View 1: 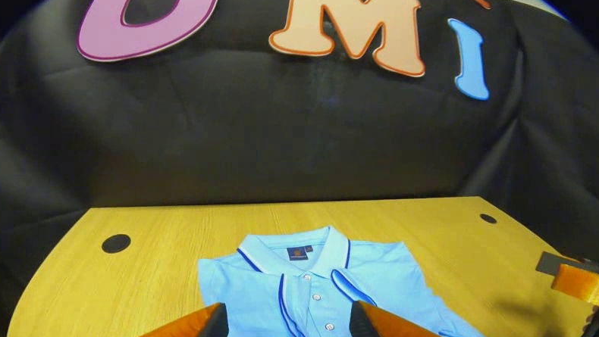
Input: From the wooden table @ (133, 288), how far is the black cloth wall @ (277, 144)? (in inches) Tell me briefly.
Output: It comes to 13 inches.
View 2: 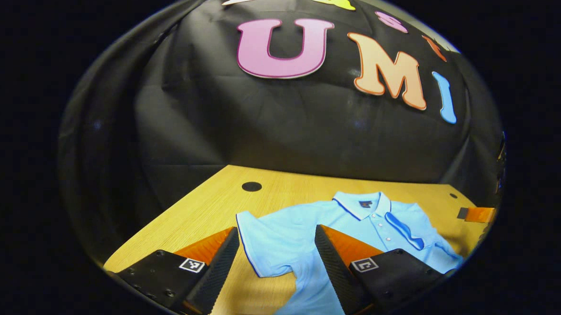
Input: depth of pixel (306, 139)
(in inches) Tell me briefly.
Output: Somewhere near 18 inches.
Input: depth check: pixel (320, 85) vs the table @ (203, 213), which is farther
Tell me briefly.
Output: Pixel (320, 85) is farther.
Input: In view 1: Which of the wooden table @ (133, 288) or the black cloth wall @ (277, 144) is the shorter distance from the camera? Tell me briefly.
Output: That would be the wooden table.
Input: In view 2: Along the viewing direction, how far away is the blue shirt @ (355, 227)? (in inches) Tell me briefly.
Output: About 9 inches from the camera.
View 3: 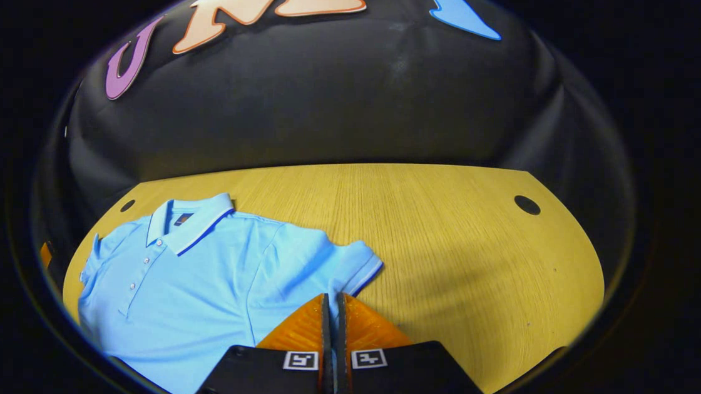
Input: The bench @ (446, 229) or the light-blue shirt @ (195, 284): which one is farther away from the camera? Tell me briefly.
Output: Probably the bench.
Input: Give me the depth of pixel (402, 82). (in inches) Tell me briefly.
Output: Estimated at 11 inches.
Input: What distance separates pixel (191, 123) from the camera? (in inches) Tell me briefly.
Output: The camera is 11 inches from pixel (191, 123).
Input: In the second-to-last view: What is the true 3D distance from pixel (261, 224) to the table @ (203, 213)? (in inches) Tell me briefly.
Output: That's roughly 4 inches.
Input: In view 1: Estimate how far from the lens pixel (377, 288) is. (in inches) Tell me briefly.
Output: Looks like 9 inches.
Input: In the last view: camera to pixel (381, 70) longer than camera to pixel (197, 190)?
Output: Nope.
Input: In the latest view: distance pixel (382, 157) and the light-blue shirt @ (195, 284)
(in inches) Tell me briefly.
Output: Straight line: 15 inches.
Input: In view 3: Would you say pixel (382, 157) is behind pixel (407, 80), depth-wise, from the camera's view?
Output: Yep.
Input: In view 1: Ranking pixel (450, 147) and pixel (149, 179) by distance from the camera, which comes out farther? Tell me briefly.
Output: Pixel (450, 147) is the farther one.
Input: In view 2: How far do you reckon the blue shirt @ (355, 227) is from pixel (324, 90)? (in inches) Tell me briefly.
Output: Approximately 16 inches.
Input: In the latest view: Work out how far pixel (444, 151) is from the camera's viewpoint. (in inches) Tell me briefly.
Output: About 15 inches from the camera.
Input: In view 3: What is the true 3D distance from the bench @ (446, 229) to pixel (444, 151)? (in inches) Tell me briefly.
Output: My estimate is 9 inches.
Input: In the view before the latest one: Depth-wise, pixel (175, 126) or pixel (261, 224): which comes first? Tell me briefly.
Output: Pixel (261, 224) is in front.
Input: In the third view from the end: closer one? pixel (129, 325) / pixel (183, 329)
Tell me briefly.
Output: Closer: pixel (183, 329)
